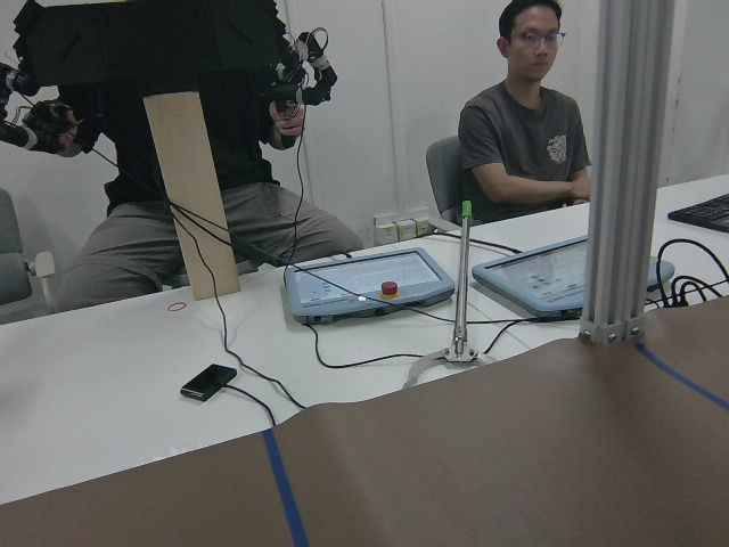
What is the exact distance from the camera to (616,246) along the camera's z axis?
0.568 meters

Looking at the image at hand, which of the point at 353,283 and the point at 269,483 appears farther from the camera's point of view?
the point at 353,283

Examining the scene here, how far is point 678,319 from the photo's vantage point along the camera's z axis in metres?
0.615

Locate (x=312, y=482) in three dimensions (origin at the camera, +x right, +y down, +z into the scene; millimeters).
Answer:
(-42, 168, 430)

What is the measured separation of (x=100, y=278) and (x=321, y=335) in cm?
69.9

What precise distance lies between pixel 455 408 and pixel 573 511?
143mm

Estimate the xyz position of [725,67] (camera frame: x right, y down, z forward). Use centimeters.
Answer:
(146.8, -84.8, 213.7)

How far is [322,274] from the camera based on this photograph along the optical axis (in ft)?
3.403

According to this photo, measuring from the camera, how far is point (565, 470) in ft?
1.380

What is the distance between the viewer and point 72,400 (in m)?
0.747

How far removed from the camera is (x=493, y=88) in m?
1.717

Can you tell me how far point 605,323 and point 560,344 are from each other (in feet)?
0.177

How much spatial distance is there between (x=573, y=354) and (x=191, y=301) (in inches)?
28.40

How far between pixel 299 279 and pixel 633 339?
2.017 feet

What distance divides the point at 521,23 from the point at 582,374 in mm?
1401

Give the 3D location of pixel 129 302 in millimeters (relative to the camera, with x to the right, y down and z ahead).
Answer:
(-464, 53, 1044)

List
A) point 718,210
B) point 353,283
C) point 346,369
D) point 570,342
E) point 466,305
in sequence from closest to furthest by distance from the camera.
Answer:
point 570,342
point 346,369
point 466,305
point 353,283
point 718,210

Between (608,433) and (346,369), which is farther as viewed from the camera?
(346,369)

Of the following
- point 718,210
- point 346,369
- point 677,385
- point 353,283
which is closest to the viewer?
point 677,385

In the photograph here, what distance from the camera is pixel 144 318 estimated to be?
3.196 feet

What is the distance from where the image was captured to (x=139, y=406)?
722mm

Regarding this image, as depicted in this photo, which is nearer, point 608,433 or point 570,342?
point 608,433

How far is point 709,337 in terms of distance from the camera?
1.887ft
